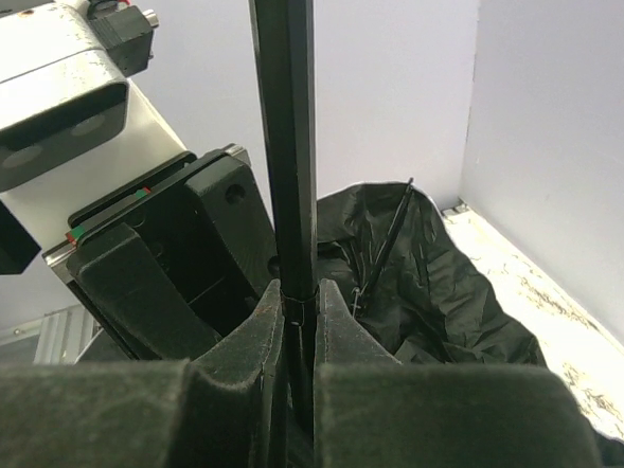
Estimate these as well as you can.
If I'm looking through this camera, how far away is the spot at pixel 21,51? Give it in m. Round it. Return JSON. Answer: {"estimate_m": 0.10}
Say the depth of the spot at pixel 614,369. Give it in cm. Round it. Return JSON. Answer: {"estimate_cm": 54}
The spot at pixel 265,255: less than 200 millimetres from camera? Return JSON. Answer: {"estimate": true}
